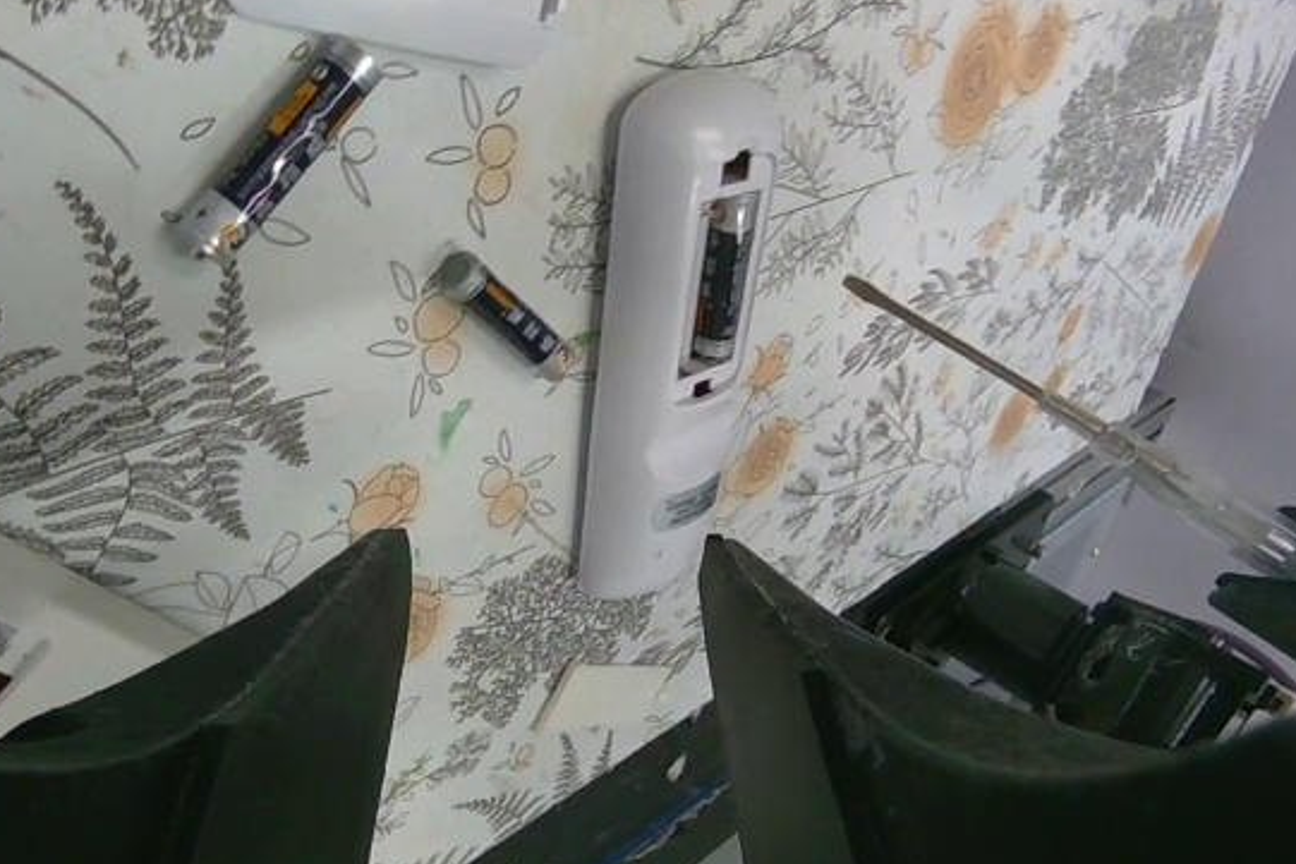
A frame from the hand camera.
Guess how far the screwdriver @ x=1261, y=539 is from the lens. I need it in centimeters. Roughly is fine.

20 cm.

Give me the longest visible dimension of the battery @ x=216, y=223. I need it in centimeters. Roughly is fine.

4 cm.

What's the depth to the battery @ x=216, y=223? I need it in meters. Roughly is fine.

0.15 m.

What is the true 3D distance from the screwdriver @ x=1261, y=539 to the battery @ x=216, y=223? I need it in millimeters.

220 mm.

